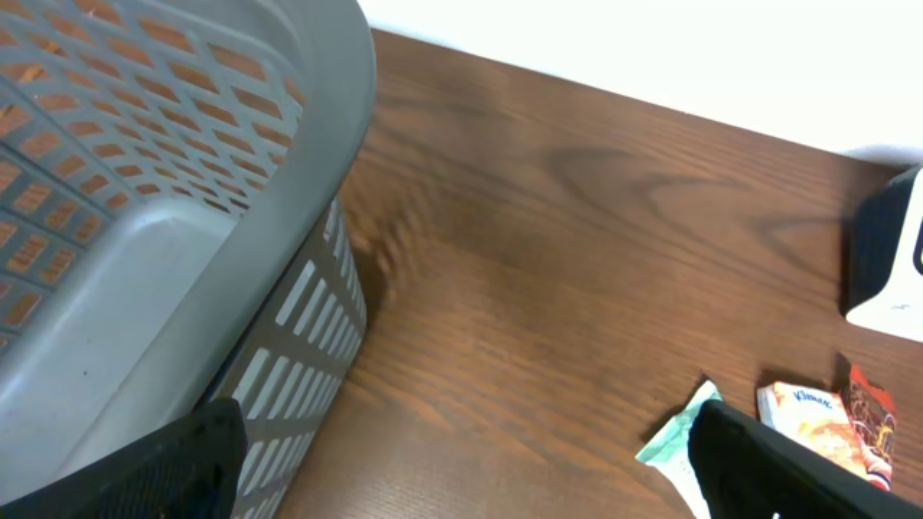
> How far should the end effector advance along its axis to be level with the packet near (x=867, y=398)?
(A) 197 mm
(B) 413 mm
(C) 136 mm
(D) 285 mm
(A) 197 mm
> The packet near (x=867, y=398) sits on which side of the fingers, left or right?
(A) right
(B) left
(A) right
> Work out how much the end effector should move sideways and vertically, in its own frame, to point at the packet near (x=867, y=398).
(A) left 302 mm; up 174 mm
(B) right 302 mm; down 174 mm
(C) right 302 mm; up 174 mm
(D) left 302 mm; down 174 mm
(B) right 302 mm; down 174 mm
